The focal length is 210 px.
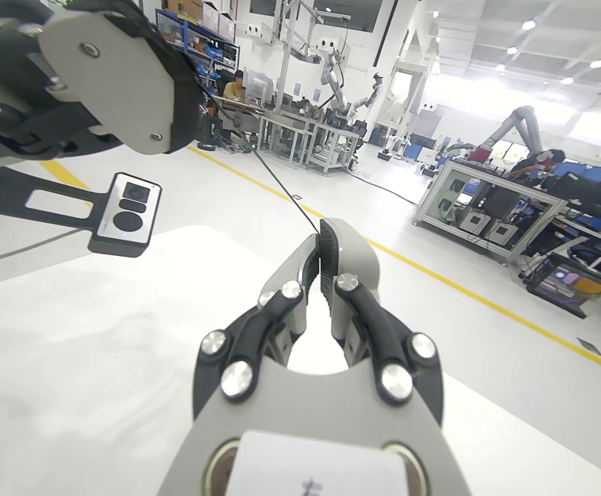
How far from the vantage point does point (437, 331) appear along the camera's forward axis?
4.516 ft

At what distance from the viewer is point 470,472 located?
0.25 metres

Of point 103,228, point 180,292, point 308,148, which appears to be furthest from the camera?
point 308,148

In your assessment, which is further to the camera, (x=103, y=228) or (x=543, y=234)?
(x=543, y=234)

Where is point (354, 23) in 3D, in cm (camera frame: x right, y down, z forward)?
(86.0, -492.3, 495.7)

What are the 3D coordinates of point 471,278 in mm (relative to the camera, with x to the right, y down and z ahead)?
(1533, 470, 2095)

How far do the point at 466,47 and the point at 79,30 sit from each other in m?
7.20

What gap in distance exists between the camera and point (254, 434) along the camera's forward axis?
0.153 ft

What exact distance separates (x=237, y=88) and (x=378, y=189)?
10.171 ft

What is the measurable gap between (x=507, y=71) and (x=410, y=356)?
7327 millimetres

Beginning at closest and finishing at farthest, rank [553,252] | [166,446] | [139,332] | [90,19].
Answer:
[90,19], [166,446], [139,332], [553,252]

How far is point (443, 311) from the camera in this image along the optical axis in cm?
156.5

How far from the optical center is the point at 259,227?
1847 millimetres

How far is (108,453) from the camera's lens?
0.608ft

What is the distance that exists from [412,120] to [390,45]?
179.8 centimetres

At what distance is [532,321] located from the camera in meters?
1.76

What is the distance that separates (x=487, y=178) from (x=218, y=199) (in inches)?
120.65

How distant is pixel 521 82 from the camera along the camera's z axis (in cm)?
459.5

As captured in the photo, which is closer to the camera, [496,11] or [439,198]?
[439,198]

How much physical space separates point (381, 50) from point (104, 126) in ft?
21.90

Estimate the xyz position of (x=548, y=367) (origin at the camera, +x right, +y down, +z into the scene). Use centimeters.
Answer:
(153.3, 90.0, 138.9)

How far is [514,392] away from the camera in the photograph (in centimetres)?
115.9

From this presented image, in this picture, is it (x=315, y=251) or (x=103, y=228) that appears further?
(x=103, y=228)
